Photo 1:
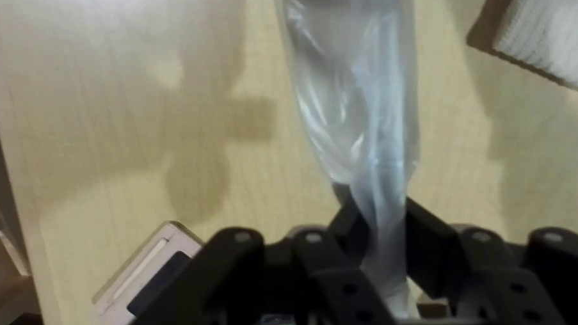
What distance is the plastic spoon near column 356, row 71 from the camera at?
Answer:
~14.6 centimeters
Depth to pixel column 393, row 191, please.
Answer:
~14.7 centimeters
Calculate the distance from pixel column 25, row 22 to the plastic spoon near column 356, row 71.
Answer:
~26.6 centimeters
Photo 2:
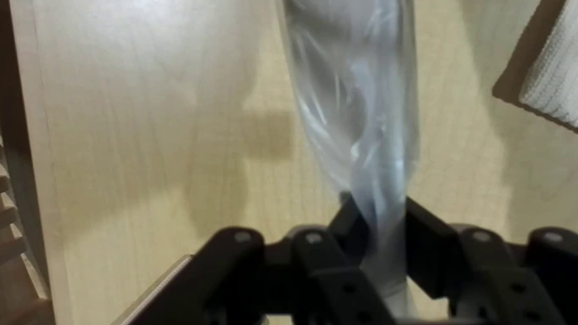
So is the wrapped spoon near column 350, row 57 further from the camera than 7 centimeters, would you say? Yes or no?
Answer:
yes
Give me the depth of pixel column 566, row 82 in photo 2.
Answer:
~25.2 centimeters
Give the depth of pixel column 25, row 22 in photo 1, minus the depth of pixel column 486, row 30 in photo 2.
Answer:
4.5 centimeters
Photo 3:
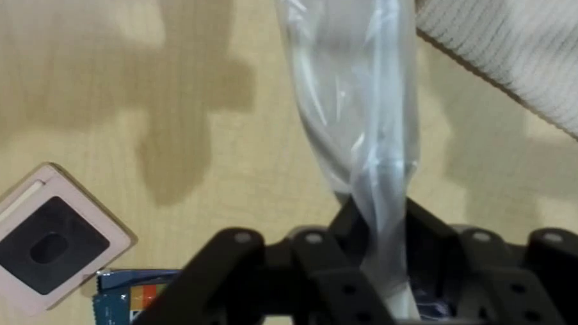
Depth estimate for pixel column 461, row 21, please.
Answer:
~25.1 centimeters
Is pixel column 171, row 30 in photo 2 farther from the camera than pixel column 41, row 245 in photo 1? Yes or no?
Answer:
no
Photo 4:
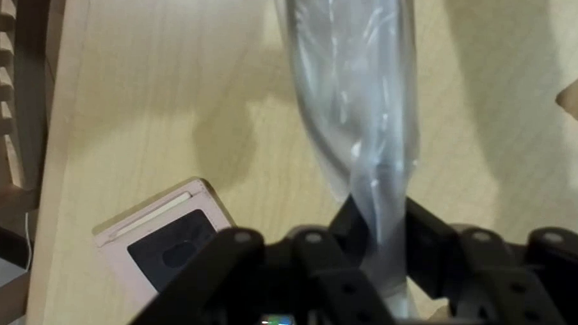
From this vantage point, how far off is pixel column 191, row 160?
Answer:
~34.6 centimeters
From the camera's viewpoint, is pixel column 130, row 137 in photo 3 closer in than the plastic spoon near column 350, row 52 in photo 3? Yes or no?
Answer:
no
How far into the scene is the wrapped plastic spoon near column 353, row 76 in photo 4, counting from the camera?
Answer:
~14.3 centimeters
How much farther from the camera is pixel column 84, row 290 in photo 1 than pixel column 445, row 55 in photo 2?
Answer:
11.5 centimeters
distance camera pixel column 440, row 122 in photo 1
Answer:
~29.5 centimeters
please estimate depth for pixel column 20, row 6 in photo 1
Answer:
~31.1 centimeters
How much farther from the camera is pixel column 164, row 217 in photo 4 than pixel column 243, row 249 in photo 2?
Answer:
23.5 centimeters
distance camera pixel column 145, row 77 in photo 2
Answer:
~32.2 centimeters
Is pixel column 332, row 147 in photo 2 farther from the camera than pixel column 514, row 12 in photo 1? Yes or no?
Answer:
no
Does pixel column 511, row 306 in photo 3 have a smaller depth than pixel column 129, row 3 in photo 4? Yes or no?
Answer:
yes
